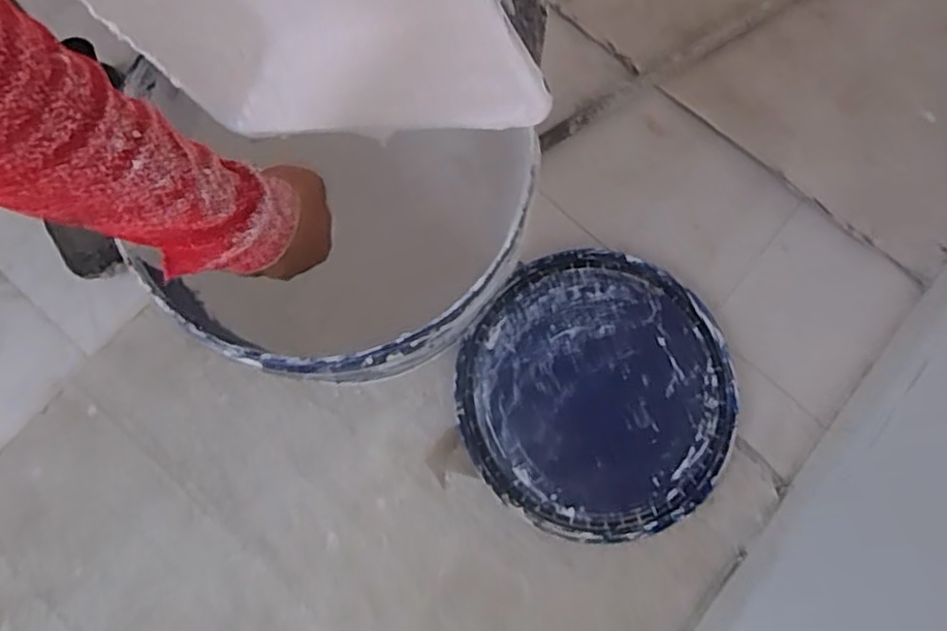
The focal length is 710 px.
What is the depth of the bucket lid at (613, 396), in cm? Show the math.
Edges: (594, 249), (594, 543)
Physical size ≈ 34.0 cm
Size in the image = 543 - 249 = 294 px
Depth = focal length × physical size / size in the image = 710 × 34.0 / 294 = 82.1 cm
